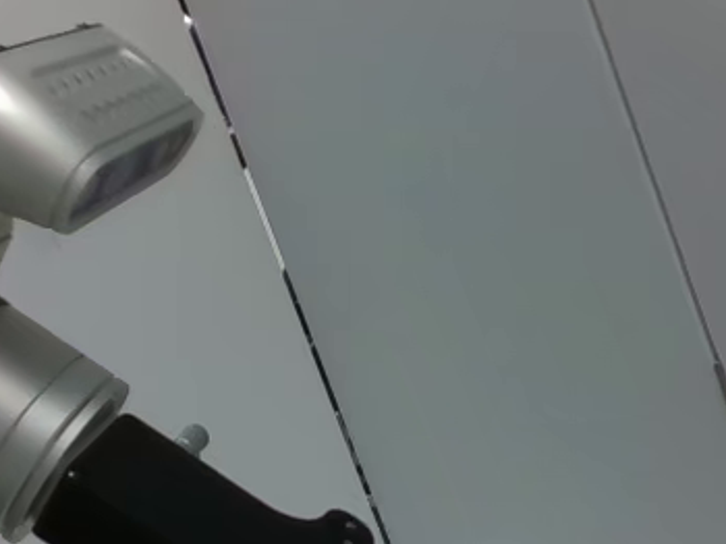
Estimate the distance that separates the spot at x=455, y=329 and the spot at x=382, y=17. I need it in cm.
19.9 cm

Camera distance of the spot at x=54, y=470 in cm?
35.7 cm

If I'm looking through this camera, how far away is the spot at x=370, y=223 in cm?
85.7 cm

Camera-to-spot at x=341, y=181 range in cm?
87.2 cm

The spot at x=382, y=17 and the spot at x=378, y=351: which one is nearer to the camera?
the spot at x=382, y=17

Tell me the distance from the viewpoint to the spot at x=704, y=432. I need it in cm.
64.4 cm

